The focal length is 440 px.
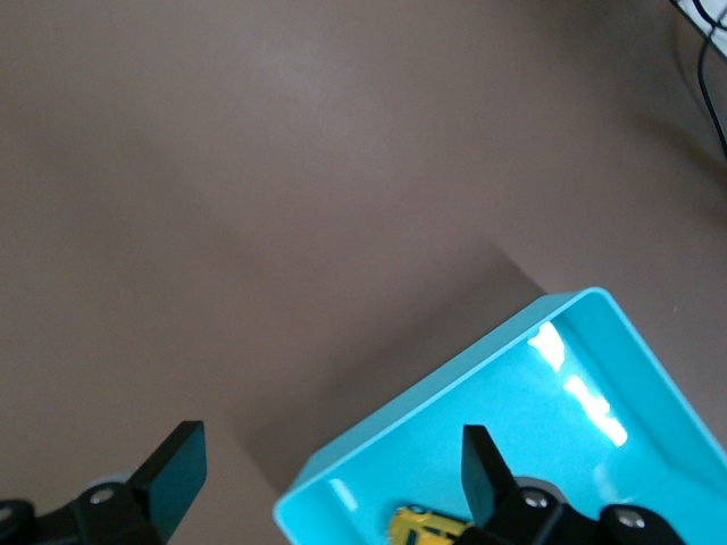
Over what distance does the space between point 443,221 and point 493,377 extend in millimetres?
166

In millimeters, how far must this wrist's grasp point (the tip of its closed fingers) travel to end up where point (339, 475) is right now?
325

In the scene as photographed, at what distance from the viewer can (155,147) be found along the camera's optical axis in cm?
45.8

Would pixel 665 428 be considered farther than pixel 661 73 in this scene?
No

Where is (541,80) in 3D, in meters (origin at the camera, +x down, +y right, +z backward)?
(-0.198, 0.178, -0.444)

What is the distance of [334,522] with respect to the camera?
0.425 metres

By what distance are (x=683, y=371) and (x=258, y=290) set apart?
0.440 meters

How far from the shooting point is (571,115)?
443 millimetres

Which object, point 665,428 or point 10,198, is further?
point 10,198

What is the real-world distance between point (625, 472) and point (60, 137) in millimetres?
681

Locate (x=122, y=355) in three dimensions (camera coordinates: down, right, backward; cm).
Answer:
(8.6, -25.8, -46.0)

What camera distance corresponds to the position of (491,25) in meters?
0.446

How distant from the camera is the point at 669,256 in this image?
1.442 feet

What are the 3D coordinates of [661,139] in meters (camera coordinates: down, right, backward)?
(-0.137, 0.299, -0.440)

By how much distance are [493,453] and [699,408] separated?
17.37 inches

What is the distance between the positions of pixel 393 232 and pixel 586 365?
237 mm

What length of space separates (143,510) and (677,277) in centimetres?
49.9

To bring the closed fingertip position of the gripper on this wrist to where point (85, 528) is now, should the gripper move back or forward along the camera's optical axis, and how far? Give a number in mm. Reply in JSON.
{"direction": "back", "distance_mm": 69}

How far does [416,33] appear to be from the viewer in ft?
1.472

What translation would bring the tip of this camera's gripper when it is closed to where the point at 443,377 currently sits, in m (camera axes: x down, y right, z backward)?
(0.032, 0.079, -0.224)

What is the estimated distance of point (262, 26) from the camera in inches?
17.87

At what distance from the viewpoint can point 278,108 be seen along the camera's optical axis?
0.454 meters

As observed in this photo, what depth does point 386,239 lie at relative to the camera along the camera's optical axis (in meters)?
0.450

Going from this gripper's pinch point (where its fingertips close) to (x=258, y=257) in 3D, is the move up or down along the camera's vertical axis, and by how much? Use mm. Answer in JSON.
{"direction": "up", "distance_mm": 77}

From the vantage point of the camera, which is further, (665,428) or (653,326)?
(653,326)
